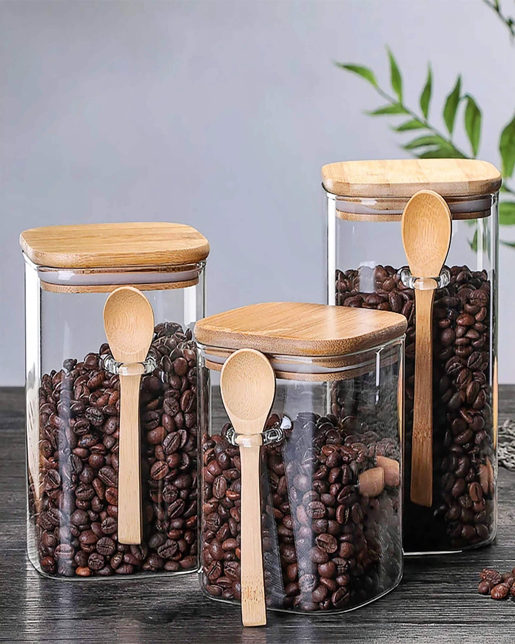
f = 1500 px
The width of the pile of coffee beans at pixel (450,402) is 3.2 inches.
A straight line from the bamboo lid at pixel (300,329) to the pile of coffee beans at pixel (450,402) would be 4.6 inches long.
When sizing up the glass storage jar at pixel (447,333) and the bamboo spoon at pixel (426,267), the larger one is the glass storage jar.
A gripper closing on the glass storage jar at pixel (447,333) needs an opening of about 3.5 inches.
